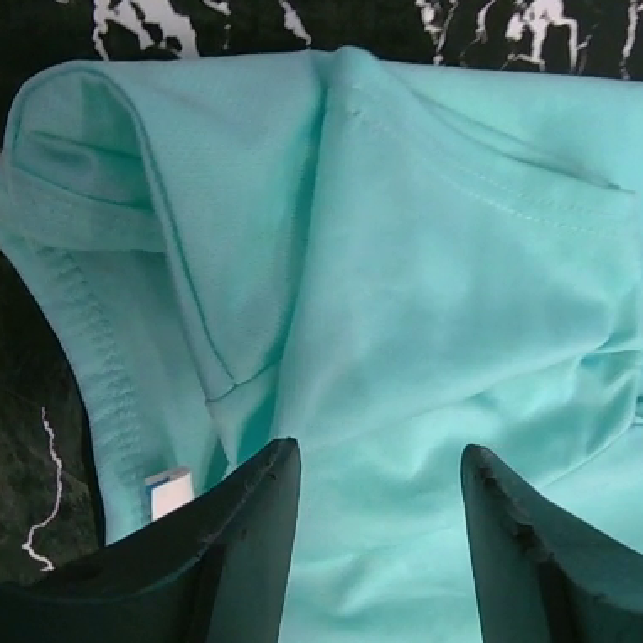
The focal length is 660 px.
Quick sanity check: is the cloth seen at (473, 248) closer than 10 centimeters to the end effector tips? yes
